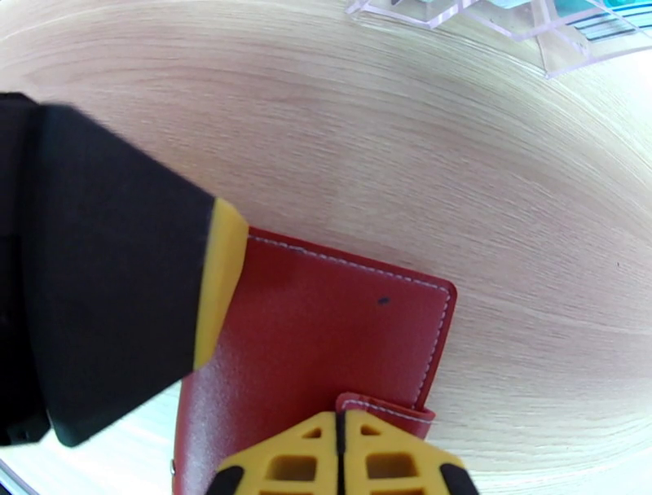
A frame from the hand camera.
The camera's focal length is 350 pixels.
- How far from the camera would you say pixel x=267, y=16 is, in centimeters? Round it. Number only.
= 11
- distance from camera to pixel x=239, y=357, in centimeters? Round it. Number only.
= 9
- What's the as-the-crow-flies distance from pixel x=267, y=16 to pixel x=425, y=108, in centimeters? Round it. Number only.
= 7
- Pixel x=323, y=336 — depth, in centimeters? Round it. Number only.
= 10
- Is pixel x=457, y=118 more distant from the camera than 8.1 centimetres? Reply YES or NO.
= YES
